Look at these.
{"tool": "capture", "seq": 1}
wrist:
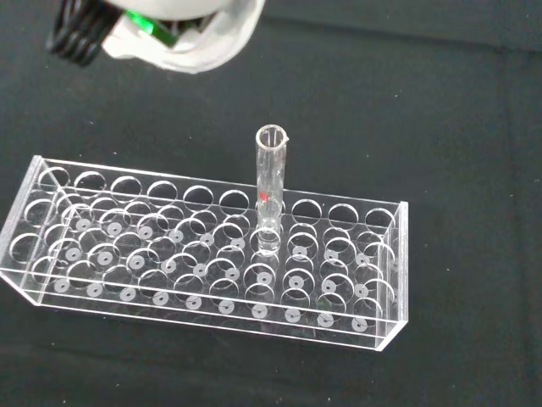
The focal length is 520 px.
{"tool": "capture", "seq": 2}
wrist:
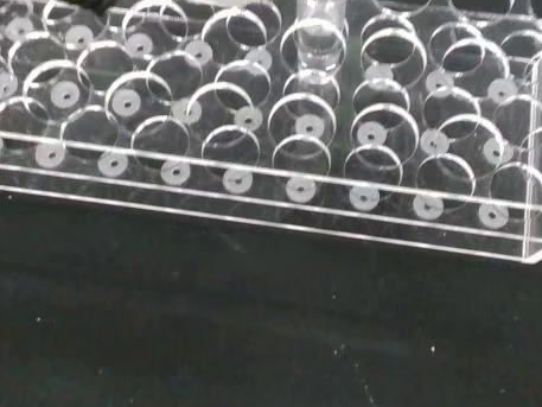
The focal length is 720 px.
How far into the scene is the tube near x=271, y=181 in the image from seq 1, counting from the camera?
Maybe 11.5 inches.
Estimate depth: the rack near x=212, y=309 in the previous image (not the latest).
About 14.7 inches from the camera.
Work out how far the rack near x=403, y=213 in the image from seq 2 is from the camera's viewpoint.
10.7 inches, roughly.
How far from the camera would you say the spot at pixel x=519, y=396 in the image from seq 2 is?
Depth: 10.1 inches.
